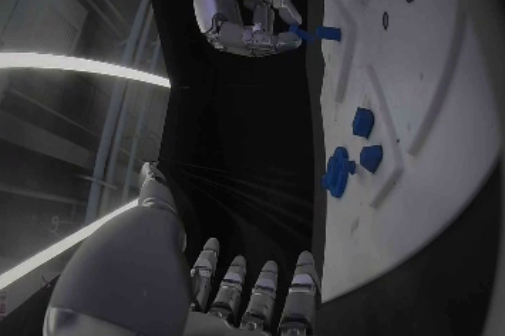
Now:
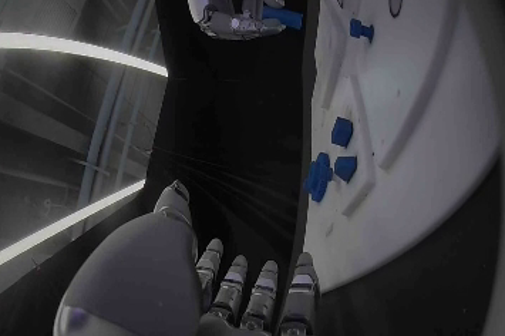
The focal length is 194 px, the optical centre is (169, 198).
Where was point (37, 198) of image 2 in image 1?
[45, 216]
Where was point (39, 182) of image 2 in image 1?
[46, 200]
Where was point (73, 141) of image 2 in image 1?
[78, 157]
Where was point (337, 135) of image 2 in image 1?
[359, 126]
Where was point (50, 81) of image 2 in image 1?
[53, 99]
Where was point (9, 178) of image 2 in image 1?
[16, 197]
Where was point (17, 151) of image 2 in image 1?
[23, 170]
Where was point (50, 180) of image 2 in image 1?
[57, 197]
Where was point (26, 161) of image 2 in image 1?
[32, 179]
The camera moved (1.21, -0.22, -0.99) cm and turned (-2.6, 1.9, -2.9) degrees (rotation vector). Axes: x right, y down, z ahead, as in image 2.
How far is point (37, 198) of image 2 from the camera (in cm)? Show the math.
Match in image 1: (45, 216)
Lens distortion: too large to triangulate
Depth ≈ 195.4 cm
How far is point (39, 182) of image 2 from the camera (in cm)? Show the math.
Match in image 1: (46, 200)
Lens distortion: too large to triangulate
Depth ≈ 191.9 cm
